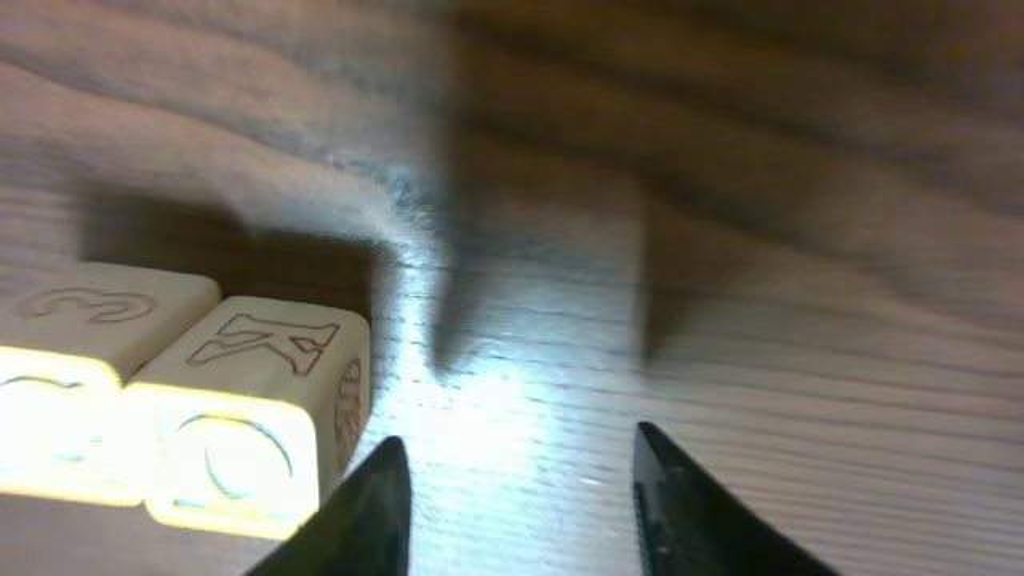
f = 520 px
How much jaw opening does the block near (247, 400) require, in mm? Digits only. 38
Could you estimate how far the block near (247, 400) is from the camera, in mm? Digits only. 77
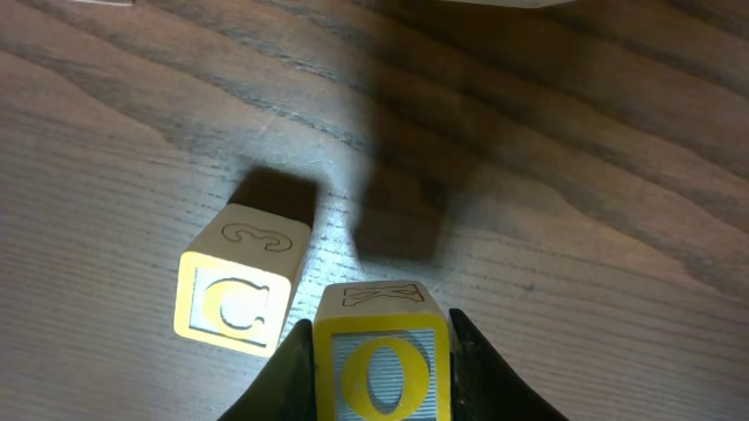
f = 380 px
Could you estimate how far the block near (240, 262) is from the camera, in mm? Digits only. 98
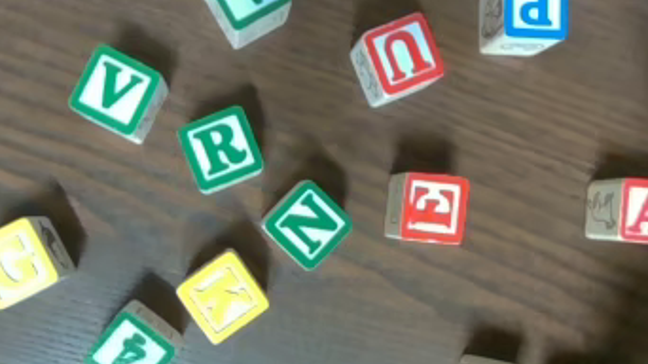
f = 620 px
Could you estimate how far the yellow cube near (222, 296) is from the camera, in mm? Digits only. 267
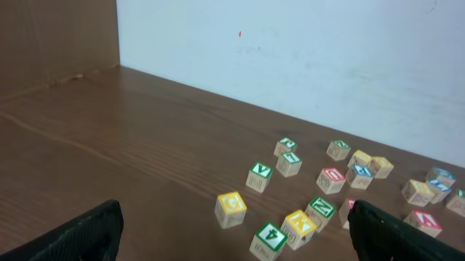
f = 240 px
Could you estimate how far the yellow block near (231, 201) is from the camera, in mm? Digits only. 303
